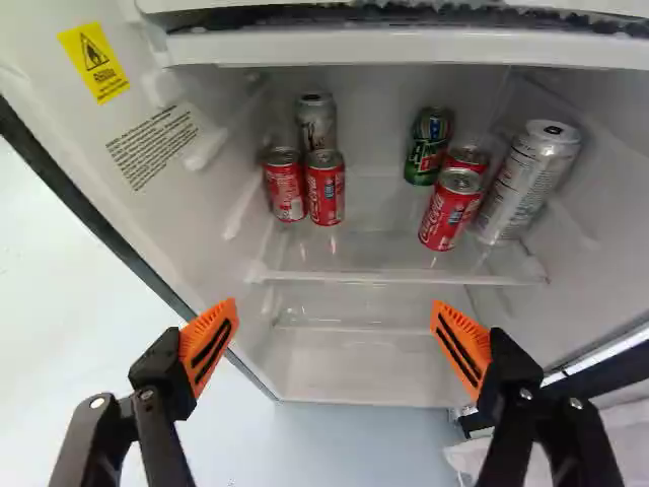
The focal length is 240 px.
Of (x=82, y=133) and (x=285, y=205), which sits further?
(x=285, y=205)

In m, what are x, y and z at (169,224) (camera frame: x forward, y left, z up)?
(0.185, 0.127, 0.024)

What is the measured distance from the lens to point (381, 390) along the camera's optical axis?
55.9cm

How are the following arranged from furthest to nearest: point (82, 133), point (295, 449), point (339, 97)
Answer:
point (295, 449) > point (339, 97) > point (82, 133)

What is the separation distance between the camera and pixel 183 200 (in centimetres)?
19.8

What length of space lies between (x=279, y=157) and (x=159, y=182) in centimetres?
19.0

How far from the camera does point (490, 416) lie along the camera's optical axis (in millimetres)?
113

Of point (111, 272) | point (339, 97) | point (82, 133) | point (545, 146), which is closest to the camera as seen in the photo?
point (82, 133)

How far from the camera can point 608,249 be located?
0.769 ft

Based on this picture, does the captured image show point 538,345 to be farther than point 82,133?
Yes

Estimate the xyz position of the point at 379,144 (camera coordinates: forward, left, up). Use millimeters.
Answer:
(456, -85, 210)

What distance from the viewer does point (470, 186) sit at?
28.0cm

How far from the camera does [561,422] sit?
97 mm

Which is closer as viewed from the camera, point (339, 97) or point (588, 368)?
point (588, 368)

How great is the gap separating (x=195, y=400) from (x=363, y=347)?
0.541m

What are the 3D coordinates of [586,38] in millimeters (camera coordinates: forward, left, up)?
(139, -156, 136)

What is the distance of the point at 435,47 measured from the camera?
0.491 ft

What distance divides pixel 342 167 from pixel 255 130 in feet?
0.433

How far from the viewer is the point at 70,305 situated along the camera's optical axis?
719 mm

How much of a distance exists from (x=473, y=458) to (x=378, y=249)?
41.1cm

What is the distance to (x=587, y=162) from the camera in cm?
25.2

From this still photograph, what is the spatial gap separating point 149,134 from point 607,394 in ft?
1.555

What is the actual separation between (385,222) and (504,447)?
0.512 meters
